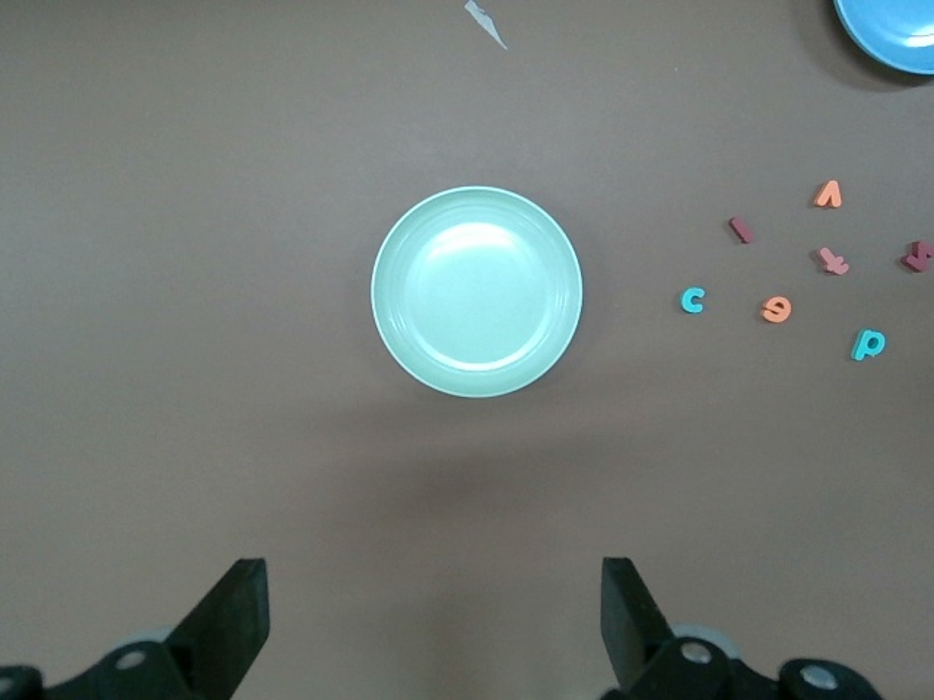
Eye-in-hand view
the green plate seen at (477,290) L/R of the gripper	right
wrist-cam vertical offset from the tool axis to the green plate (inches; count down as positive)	-3.6
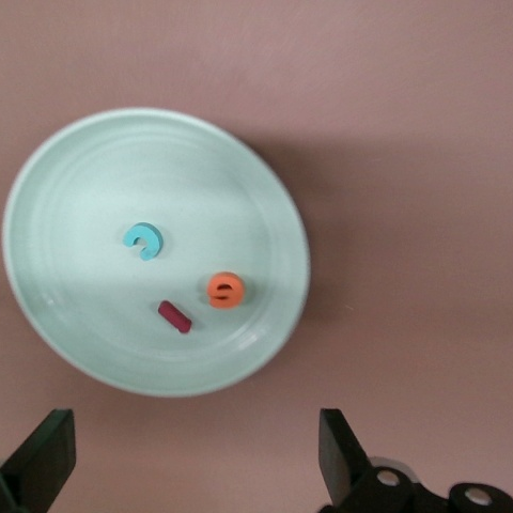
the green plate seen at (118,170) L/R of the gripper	left
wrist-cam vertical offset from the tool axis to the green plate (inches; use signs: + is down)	-4.4
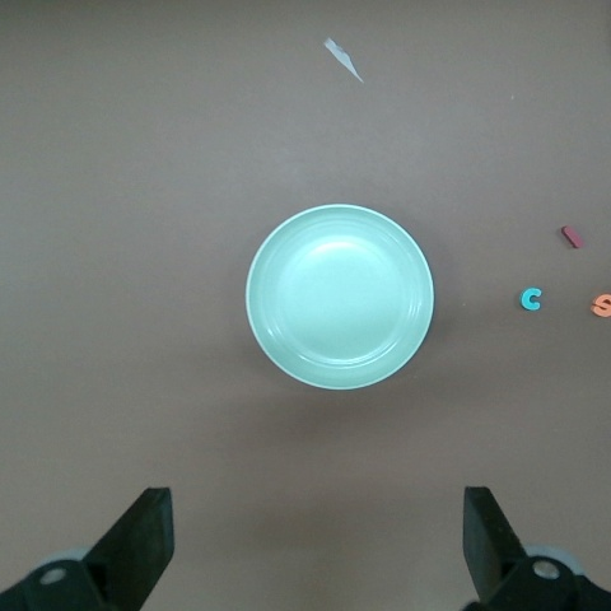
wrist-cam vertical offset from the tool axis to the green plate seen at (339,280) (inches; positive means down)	-2.5
